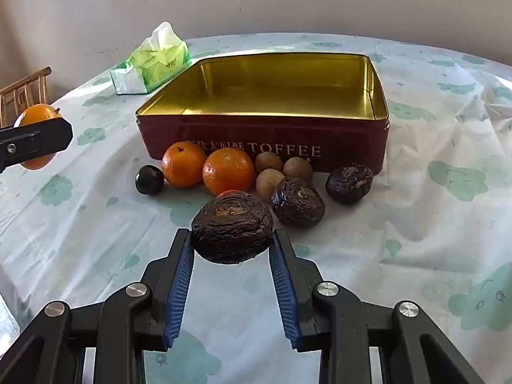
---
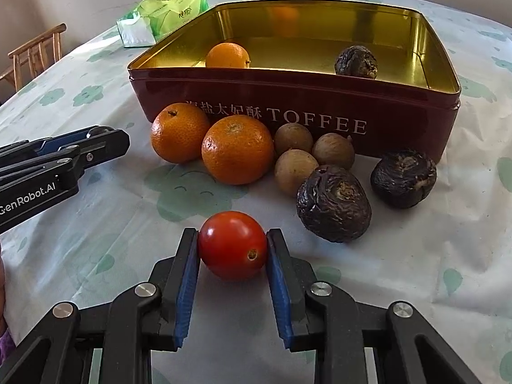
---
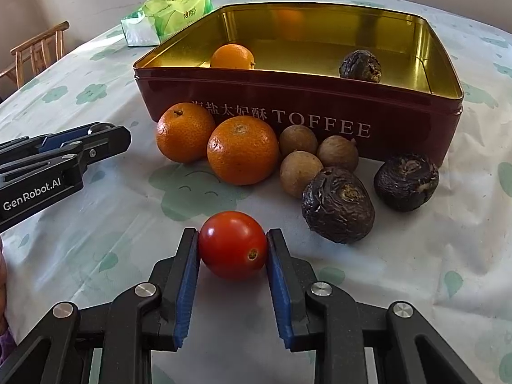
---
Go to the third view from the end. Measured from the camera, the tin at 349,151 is 0.205 m away.
